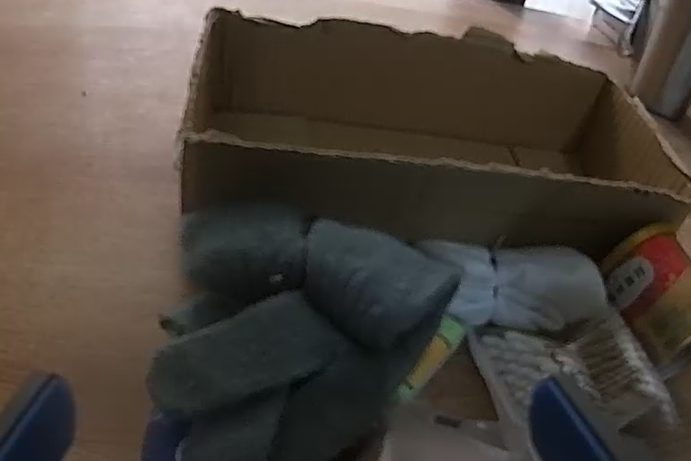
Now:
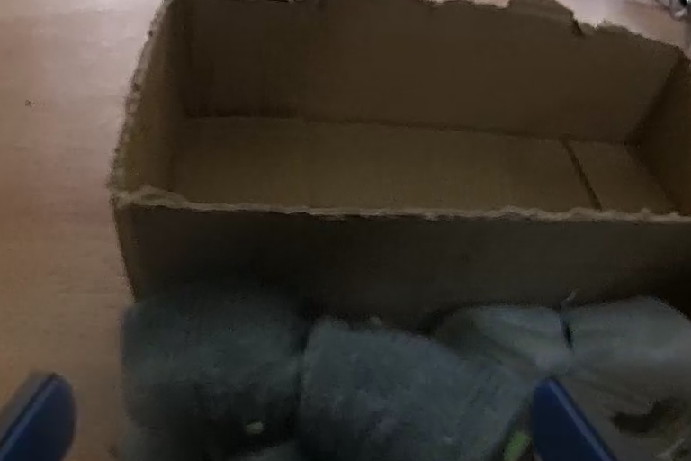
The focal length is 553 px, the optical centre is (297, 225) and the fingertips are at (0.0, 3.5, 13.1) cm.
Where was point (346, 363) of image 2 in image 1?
[337, 240]
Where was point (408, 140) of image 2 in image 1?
[384, 137]
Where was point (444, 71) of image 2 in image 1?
[413, 86]
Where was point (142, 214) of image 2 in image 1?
[206, 148]
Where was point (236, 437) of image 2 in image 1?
[263, 289]
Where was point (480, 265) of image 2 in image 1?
[431, 204]
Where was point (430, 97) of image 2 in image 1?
[402, 106]
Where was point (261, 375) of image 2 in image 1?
[282, 247]
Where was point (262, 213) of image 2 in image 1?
[286, 152]
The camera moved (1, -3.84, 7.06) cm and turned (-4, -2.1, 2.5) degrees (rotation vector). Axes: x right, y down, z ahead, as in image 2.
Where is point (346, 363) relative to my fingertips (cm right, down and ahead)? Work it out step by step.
Same point in image 1: (337, 240)
Lens distortion: small
With the camera's turn undone = (337, 240) rotated by (4, 2.1, -2.5) degrees = (357, 199)
Shift in y = 199 - 363 = -164 px
Pixels from centre = 199 - 225 = -26 px
Depth = (focal length · move down - pixels from centre · move ahead) / shift = (553 · (-3.84) - (-26) · 7.06) / (-164) = (-2123.52 - (-183.56)) / (-164) = -1939.96 / (-164) = 11.8 cm
Right of the camera = (x - centre x) · depth / focal length = (346 - 297) · 11.8 / 553 = 1.0 cm
Down from the camera = (y - centre y) · depth / focal length = (363 - 225) · 11.8 / 553 = 2.9 cm
From the fingertips = (right, down, depth) - fingertips = (1.0, 2.9, 11.8) - (0.0, 3.5, 13.1) = (1.0, -0.6, -1.3) cm
If I closed now, would that point be between the fingertips? yes
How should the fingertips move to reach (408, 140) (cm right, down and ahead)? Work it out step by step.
Same point in image 1: (384, 137)
Lens distortion: small
With the camera's turn undone = (384, 137) rotated by (4, 2.1, -2.5) degrees = (401, 92)
Shift in y = 92 - 140 = -48 px
Pixels from centre = 92 - 225 = -133 px
Depth = (focal length · move down - pixels from centre · move ahead) / shift = (553 · (-3.84) - (-133) · 7.06) / (-48) = (-2123.52 - (-938.98)) / (-48) = -1184.54 / (-48) = 24.7 cm
Right of the camera = (x - centre x) · depth / focal length = (408 - 297) · 24.7 / 553 = 5.0 cm
Down from the camera = (y - centre y) · depth / focal length = (140 - 225) · 24.7 / 553 = -3.8 cm
From the fingertips = (right, down, depth) - fingertips = (5.0, -3.8, 24.7) - (0.0, 3.5, 13.1) = (5.0, -7.3, 11.6) cm
If I closed now, would that point be between the fingertips? no
